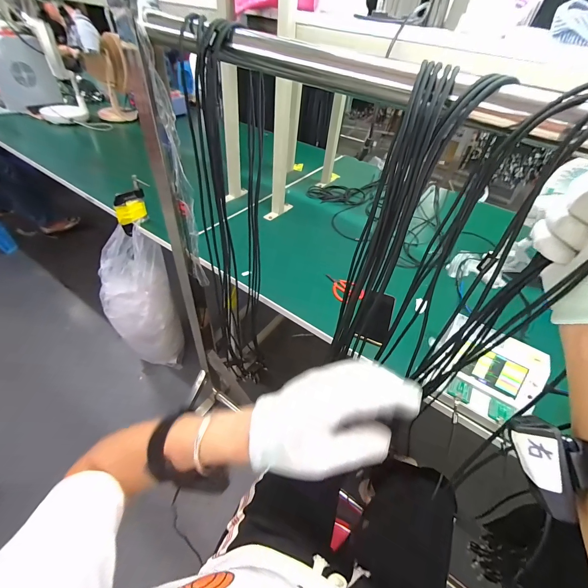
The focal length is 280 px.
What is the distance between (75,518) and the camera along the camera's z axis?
267mm

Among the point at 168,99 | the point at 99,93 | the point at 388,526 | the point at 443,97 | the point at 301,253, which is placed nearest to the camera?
the point at 443,97

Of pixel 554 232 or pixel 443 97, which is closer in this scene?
pixel 443 97

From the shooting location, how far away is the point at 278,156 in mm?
813

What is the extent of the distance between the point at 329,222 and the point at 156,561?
94.4 centimetres

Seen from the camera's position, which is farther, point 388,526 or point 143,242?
point 143,242

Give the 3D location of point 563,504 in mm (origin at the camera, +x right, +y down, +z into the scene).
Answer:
(204, 159, 213)

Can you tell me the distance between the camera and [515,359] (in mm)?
509

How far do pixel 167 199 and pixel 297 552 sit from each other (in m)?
0.636

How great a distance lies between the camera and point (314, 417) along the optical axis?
0.760ft

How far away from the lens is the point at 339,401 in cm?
23.3

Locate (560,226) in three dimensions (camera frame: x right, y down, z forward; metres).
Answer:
(0.215, -0.055, 0.227)

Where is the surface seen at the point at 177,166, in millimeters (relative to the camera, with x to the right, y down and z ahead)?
(-193, -211, 465)

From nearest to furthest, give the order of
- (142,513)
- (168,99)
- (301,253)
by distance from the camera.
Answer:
(168,99) → (142,513) → (301,253)

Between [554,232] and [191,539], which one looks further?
[191,539]

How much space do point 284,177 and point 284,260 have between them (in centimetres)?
26.9

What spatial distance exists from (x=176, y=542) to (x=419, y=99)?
0.786 metres

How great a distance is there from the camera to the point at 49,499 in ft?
0.915

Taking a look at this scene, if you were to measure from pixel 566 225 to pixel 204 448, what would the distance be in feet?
1.226

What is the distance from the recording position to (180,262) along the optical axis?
2.036ft

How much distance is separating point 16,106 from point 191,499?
183.6 cm

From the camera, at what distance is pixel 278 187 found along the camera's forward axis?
34.57 inches

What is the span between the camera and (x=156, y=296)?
0.967m
